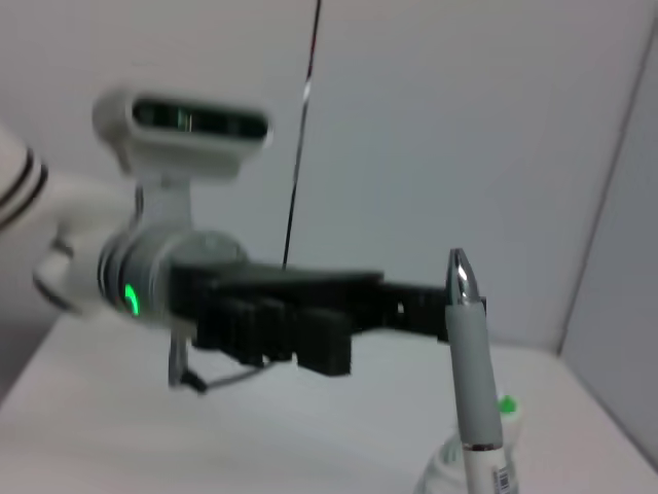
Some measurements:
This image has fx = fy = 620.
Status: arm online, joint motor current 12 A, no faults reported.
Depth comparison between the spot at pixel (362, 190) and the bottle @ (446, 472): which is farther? The spot at pixel (362, 190)
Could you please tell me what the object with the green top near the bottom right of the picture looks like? It looks like a small white bottle, partly hidden from view.
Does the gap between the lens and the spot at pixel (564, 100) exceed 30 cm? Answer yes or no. Yes
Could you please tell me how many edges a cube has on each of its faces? Four edges
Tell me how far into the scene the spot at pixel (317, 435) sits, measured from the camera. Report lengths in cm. About 56.0 cm
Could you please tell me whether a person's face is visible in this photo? No, it isn't.
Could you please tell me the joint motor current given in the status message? The joint motor current is 12 A.
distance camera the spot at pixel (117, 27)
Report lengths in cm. About 63.9 cm
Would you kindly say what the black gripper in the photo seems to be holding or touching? It seems to be holding a grey and white pen-like object with a shiny pointed tip.
